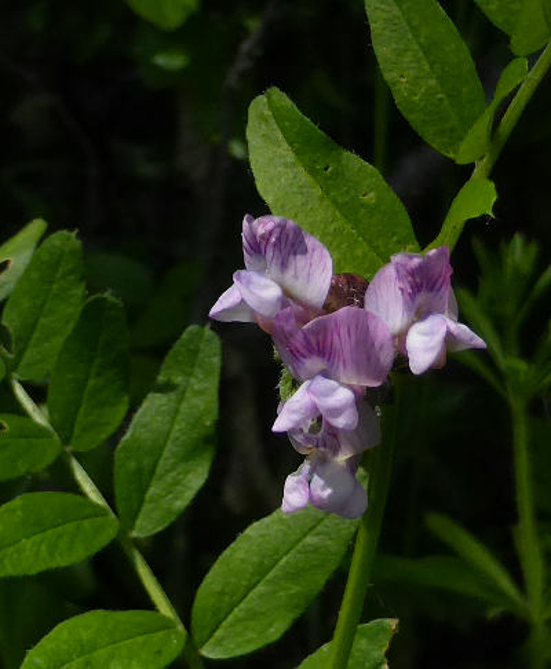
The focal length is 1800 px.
> I'm trying to figure out if the vetch flower at (x=420, y=307) or the green leaflet at (x=170, y=437) is closer to the camera. Which?
the vetch flower
> Checking: how far is the flower petal at (x=351, y=346) from my camera right now, in cm?
17.5 centimetres
> Any idea how far the flower petal at (x=351, y=346) is from the spot at pixel (x=513, y=275), in cm?
7.3 centimetres
> The spot at pixel (x=128, y=526) vs the purple flower cluster: is the first one nearer the camera? True or false?
false
> Any idea how far the vetch flower at (x=420, y=307) is from the purple flower cluster at (x=339, y=346), in cm?
0.9 centimetres
